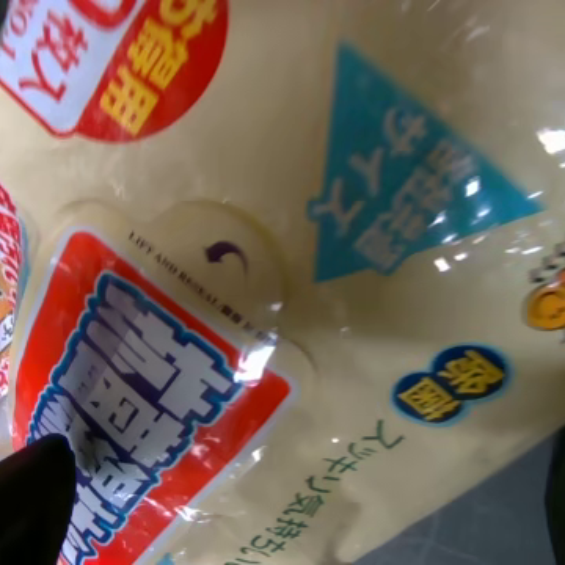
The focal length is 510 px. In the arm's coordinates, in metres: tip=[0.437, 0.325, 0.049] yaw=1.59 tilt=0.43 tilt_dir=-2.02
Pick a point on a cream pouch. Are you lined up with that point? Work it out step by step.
Cream pouch: at (429, 314)
Going straight down, the gripper lands at: (298, 463)
Offset right in the image ≈ 0.022 m
Offset up in the image ≈ 0.034 m
Image right, in the arm's axes = (cos(yaw), sin(yaw)) = (cos(1.59), sin(1.59)) = (-0.019, 1.000)
Image up, in the arm's axes = (-sin(yaw), cos(yaw)) = (-1.000, -0.019)
Move = offset right × image right + offset up × image up = 0.022 × (-0.019, 1.000) + 0.034 × (-1.000, -0.019) = (-0.034, 0.021) m
Target = tip + move = (0.437, 0.325) + (-0.034, 0.021) = (0.403, 0.346) m
Distance to move = √((-0.034)² + 0.021²) = 0.040 m
Lined up (within 0.02 m)? 0.040 ≥ 0.02, so no
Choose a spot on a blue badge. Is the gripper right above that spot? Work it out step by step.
Blue badge: at (451, 385)
Going straight down, the gripper lands at: (298, 463)
Offset right in the image ≈ 0.025 m
Offset up in the image ≈ 0.022 m
Image right, in the arm's axes = (cos(yaw), sin(yaw)) = (cos(1.59), sin(1.59)) = (-0.019, 1.000)
Image up, in the arm's axes = (-sin(yaw), cos(yaw)) = (-1.000, -0.019)
Move = offset right × image right + offset up × image up = 0.025 × (-0.019, 1.000) + 0.022 × (-1.000, -0.019) = (-0.022, 0.025) m
Target = tip + move = (0.437, 0.325) + (-0.022, 0.025) = (0.415, 0.350) m
Distance to move = √((-0.022)² + 0.025²) = 0.033 m
Lined up (within 0.02 m)? 0.033 ≥ 0.02, so no
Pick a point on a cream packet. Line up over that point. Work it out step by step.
Cream packet: at (429, 283)
Going straight down, the gripper lands at: (298, 463)
Offset right in the image ≈ 0.022 m
Offset up in the image ≈ 0.039 m
Image right, in the arm's axes = (cos(yaw), sin(yaw)) = (cos(1.59), sin(1.59)) = (-0.019, 1.000)
Image up, in the arm's axes = (-sin(yaw), cos(yaw)) = (-1.000, -0.019)
Move = offset right × image right + offset up × image up = 0.022 × (-0.019, 1.000) + 0.039 × (-1.000, -0.019) = (-0.039, 0.021) m
Target = tip + move = (0.437, 0.325) + (-0.039, 0.021) = (0.398, 0.346) m
Distance to move = √((-0.039)² + 0.021²) = 0.044 m
Already lined up (within 0.02 m)? 0.044 ≥ 0.02, so no
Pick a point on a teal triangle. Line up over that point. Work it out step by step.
Teal triangle: at (410, 173)
Going straight down, the gripper lands at: (298, 463)
Offset right in the image ≈ 0.019 m
Offset up in the image ≈ 0.055 m
Image right, in the arm's axes = (cos(yaw), sin(yaw)) = (cos(1.59), sin(1.59)) = (-0.019, 1.000)
Image up, in the arm's axes = (-sin(yaw), cos(yaw)) = (-1.000, -0.019)
Move = offset right × image right + offset up × image up = 0.019 × (-0.019, 1.000) + 0.055 × (-1.000, -0.019) = (-0.055, 0.018) m
Target = tip + move = (0.437, 0.325) + (-0.055, 0.018) = (0.382, 0.343) m
Distance to move = √((-0.055)² + 0.018²) = 0.058 m
Already lined up (within 0.02 m)? 0.058 ≥ 0.02, so no
